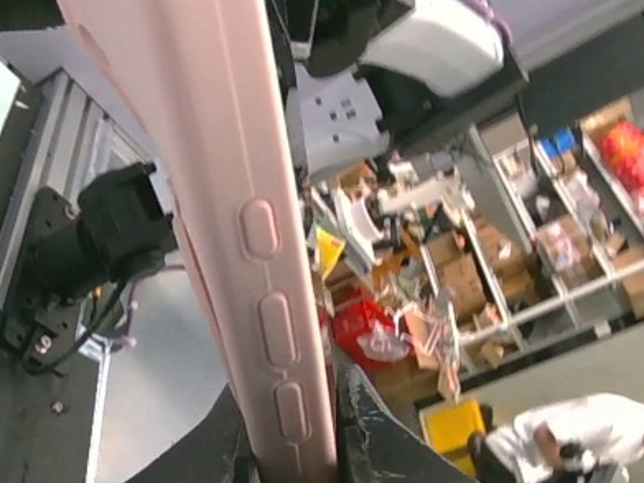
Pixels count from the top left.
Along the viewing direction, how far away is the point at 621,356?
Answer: Close to 4.332 m.
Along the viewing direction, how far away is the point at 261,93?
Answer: Close to 0.077 m.
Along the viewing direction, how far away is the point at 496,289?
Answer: Close to 4.402 m.
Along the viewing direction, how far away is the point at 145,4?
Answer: Close to 0.072 m.
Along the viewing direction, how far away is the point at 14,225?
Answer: Close to 0.583 m.
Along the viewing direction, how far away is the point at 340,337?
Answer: Close to 3.958 m.
